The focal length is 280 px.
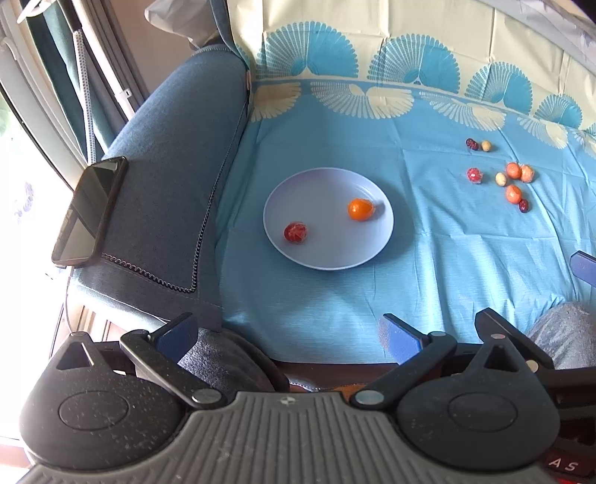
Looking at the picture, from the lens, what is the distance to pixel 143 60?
0.73m

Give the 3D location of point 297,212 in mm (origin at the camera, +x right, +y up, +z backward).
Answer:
(11, 56, -431)

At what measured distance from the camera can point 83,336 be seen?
3.11 inches

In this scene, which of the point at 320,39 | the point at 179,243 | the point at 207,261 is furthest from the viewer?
the point at 320,39

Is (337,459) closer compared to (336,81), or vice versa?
(337,459)

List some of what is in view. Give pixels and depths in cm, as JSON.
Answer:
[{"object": "blue tablecloth", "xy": [335, 298], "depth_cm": 35.9}]

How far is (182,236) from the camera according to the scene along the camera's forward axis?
33.5 centimetres

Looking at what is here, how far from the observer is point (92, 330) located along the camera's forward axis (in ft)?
2.69

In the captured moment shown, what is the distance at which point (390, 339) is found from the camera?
120mm

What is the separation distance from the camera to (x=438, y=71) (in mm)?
549

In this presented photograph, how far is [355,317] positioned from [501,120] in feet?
2.29

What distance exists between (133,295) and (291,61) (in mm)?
632

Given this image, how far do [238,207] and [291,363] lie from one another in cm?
25.9

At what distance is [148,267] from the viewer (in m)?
0.28

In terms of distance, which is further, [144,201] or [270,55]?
[270,55]

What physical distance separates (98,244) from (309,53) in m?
0.63

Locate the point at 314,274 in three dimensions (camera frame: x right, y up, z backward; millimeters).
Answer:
(32, -36, -378)

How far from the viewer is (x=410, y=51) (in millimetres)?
526
